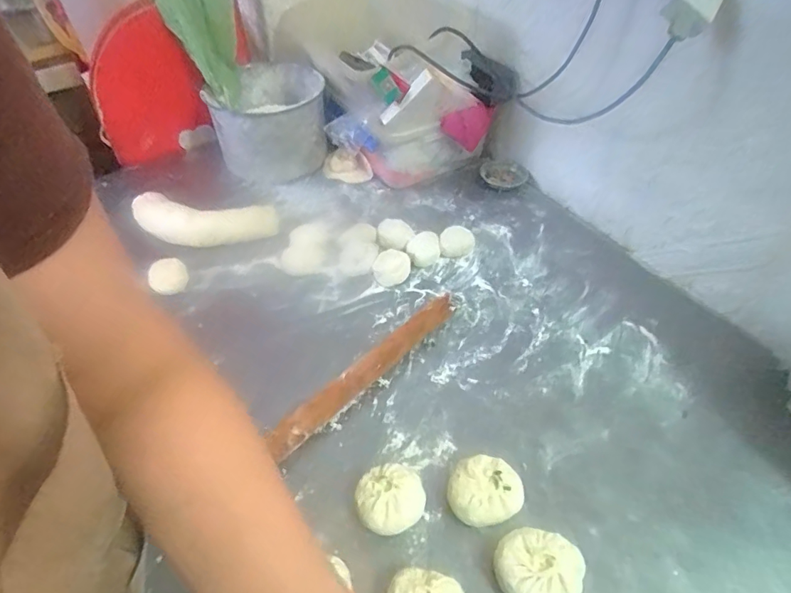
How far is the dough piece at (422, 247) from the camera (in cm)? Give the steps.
Edges: (423, 231), (423, 268)
Physical span ~ 5.7 cm
Apparent span = 268 - 231 = 37 px
Focal length ~ 470 px
Depth = focal length * physical span / apparent span = 470 * 5.7 / 37 = 72.4 cm
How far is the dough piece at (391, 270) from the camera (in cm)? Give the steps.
Edges: (371, 267), (411, 267)
Physical span ~ 5.9 cm
Apparent span = 411 - 371 = 40 px
Depth = focal length * physical span / apparent span = 470 * 5.9 / 40 = 69.3 cm
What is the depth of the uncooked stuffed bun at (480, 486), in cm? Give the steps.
Edges: (446, 490), (524, 490)
Physical span ~ 7.8 cm
Apparent span = 524 - 446 = 78 px
Depth = focal length * physical span / apparent span = 470 * 7.8 / 78 = 47.0 cm
